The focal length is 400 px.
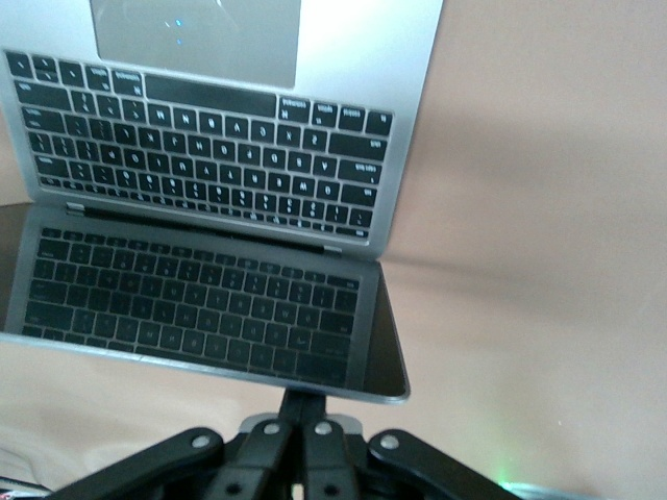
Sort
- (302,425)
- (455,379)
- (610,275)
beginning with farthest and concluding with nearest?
(455,379) > (610,275) > (302,425)

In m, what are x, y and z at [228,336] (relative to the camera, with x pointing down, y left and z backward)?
(0.044, 0.056, -0.209)

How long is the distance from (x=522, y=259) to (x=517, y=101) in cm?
12.8

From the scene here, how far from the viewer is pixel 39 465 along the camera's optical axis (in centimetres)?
56.1

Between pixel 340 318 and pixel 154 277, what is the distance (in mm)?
120

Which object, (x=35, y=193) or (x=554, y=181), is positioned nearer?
(x=554, y=181)

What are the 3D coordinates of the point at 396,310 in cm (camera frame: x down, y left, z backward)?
(5.4, -5.5, -37.1)

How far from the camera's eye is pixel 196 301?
23.6 cm

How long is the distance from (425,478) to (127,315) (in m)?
0.181

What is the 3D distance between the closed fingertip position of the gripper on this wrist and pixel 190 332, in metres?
0.081

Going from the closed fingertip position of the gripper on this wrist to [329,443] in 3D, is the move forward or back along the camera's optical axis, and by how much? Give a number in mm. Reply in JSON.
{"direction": "back", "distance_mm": 54}

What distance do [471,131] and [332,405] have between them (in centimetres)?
32.0

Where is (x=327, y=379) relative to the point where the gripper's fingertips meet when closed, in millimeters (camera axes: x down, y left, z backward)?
(-2, -7, -19)

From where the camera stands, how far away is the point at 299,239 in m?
0.332

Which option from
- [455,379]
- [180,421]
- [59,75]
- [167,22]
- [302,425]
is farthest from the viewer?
[180,421]

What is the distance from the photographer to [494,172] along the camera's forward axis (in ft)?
0.973

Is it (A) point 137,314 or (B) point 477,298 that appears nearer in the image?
(A) point 137,314

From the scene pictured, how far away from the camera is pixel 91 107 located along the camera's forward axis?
0.291 meters

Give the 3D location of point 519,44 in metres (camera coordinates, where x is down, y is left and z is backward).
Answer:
(-0.131, -0.116, -0.253)

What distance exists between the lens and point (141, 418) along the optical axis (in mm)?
489

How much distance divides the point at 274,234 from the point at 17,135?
21.1cm

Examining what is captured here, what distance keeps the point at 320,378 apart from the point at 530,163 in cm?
22.0

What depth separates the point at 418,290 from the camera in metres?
0.357

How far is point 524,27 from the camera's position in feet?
0.813

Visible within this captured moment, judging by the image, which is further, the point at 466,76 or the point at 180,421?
the point at 180,421

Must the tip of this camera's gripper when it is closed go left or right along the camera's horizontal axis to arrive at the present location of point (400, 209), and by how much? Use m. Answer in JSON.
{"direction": "right", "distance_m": 0.062}

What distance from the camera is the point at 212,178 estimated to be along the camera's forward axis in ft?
1.021
